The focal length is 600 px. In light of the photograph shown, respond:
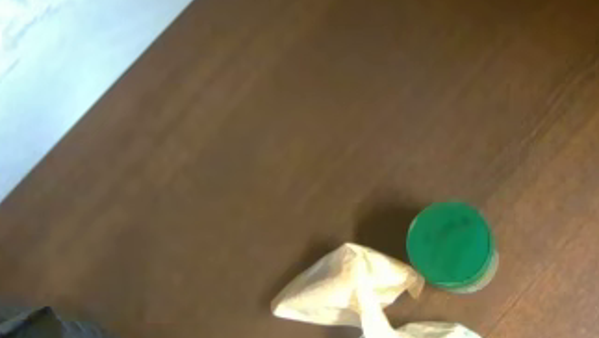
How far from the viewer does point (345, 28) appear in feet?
2.101

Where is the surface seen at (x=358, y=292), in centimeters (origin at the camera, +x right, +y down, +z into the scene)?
(4.9, 9.7, 48.5)

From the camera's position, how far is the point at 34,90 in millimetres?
670

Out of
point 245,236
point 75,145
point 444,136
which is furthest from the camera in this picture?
point 75,145

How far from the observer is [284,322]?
57.8 centimetres

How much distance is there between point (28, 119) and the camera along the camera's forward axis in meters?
0.692

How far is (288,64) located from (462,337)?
1.095ft

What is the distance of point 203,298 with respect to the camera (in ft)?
2.019

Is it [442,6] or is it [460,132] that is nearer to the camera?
[460,132]

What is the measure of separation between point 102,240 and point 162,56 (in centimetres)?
21.5

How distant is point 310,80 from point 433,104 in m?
0.136

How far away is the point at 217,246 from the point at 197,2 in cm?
29.3

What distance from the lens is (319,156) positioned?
61.0 centimetres

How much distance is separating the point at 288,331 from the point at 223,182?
16.6 cm

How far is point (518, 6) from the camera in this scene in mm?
575

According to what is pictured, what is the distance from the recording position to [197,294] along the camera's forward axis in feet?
2.029

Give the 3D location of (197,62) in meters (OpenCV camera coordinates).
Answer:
(-0.113, -0.122, 0.699)

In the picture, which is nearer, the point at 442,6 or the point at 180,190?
the point at 442,6

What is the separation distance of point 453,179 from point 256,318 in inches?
8.91

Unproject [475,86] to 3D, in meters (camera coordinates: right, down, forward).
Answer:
(0.173, -0.080, 0.569)

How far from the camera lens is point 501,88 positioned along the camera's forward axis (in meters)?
0.559

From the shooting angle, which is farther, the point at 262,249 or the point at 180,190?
the point at 180,190

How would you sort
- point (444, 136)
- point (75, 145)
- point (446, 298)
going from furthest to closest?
point (75, 145)
point (444, 136)
point (446, 298)
